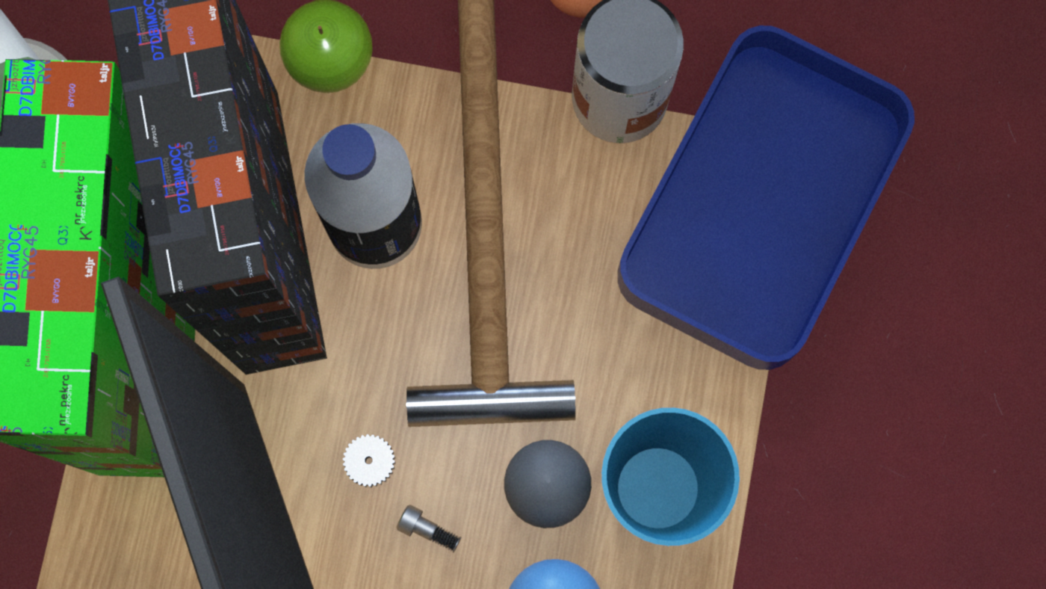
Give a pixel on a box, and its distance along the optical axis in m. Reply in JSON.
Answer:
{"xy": [64, 264], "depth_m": 0.904}

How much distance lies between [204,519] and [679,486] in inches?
19.36

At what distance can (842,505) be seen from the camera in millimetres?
1153

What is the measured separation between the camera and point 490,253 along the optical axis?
3.798ft

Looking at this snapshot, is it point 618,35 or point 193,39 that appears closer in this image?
point 193,39

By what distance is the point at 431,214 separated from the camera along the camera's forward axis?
46.77 inches

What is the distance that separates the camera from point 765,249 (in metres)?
1.18

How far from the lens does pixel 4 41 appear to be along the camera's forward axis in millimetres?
1016

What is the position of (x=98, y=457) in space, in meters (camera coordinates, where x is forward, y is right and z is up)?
(1.017, -0.247, -0.095)

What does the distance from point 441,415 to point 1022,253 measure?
40.9 centimetres

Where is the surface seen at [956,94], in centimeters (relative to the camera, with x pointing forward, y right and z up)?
(120.5, 29.9, 13.8)

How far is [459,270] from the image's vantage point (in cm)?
118.1

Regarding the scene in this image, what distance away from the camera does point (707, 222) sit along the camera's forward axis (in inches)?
46.63

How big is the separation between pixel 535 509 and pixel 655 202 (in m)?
0.22

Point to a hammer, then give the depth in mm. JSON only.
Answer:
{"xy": [486, 261], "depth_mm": 1156}

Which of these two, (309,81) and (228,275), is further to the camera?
(309,81)

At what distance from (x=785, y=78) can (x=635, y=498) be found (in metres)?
0.31

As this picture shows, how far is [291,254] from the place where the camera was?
1052 millimetres

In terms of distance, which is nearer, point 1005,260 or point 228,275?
point 228,275
